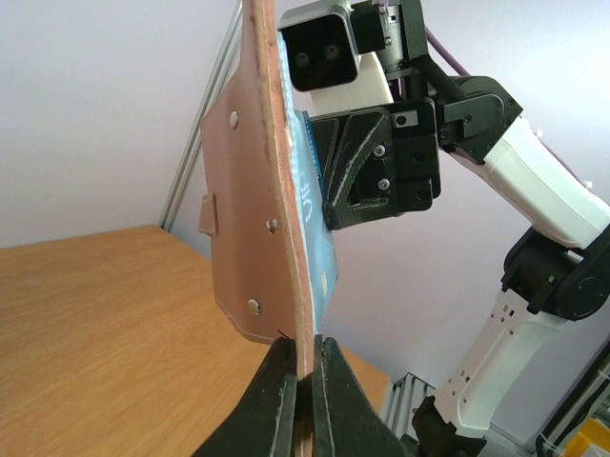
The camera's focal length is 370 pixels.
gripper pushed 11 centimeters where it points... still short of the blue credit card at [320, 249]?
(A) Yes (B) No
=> B
